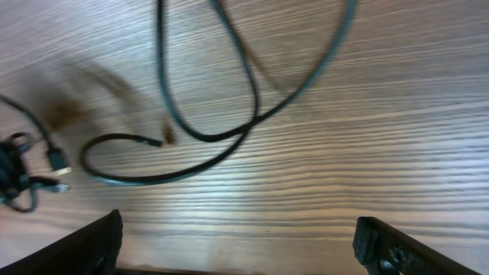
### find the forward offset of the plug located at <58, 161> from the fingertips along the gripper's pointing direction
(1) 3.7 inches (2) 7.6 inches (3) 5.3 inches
3

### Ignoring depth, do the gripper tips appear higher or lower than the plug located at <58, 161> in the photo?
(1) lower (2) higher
1

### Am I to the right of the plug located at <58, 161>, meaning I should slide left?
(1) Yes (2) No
1

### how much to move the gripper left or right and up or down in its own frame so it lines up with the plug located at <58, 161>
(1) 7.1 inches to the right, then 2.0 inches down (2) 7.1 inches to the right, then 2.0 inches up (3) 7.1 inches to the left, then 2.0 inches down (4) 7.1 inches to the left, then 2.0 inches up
3

